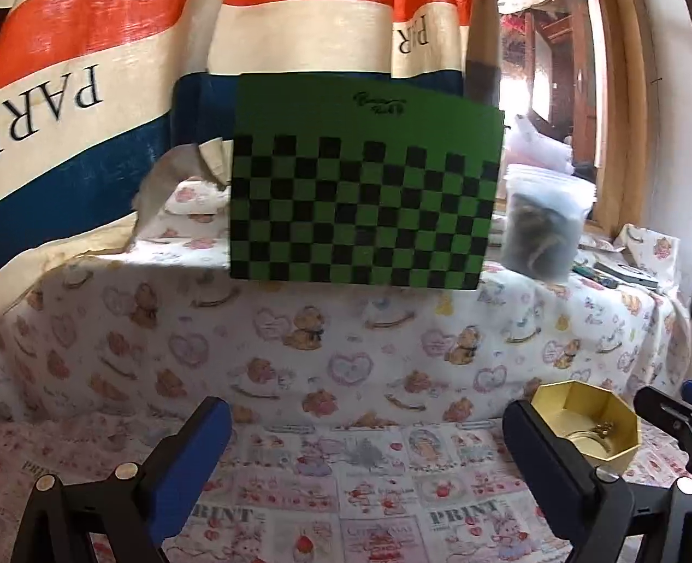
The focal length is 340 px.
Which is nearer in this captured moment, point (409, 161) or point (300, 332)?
point (409, 161)

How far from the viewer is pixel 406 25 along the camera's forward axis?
0.972ft

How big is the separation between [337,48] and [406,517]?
39.1 cm

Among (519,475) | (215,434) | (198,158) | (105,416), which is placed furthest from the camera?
(105,416)

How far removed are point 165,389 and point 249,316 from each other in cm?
11.0

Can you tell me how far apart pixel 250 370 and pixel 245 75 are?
8.38 inches

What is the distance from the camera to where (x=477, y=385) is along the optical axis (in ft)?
0.921

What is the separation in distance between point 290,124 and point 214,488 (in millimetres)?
245

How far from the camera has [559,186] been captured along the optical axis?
0.812 ft

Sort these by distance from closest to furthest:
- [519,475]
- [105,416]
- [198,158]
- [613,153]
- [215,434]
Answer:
[215,434], [198,158], [519,475], [105,416], [613,153]

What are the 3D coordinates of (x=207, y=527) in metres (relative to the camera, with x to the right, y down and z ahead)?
(-0.091, 0.154, 0.158)

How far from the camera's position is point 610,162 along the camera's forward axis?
1.283ft

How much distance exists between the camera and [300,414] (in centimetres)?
27.4

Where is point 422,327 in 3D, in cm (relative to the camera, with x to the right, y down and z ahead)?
(6.0, 3.6, 25.7)

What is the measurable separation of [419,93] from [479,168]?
0.205 ft

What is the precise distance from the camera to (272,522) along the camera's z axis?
0.566 feet

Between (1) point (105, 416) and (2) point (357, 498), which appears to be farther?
(1) point (105, 416)

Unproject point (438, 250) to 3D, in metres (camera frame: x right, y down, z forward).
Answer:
(0.061, -0.021, 0.217)

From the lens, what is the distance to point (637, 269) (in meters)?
0.353

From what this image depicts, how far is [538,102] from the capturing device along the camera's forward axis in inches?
33.26

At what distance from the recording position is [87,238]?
0.216 meters

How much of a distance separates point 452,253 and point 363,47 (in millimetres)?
217

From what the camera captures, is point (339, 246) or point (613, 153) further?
point (613, 153)
